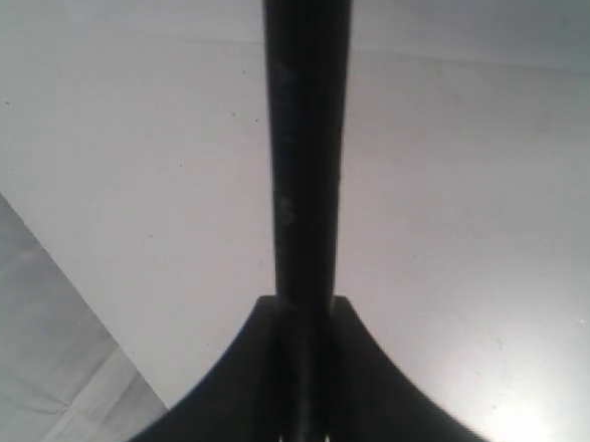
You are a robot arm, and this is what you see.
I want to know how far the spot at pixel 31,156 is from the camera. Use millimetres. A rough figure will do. 259 mm.
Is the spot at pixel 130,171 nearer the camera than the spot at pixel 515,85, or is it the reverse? That's the spot at pixel 515,85.
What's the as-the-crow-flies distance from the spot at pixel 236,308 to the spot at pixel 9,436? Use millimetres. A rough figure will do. I get 335 mm.
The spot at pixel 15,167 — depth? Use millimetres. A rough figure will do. It's 281 mm away.
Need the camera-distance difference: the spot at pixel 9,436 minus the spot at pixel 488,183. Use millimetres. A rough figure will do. The gap is 334 mm.
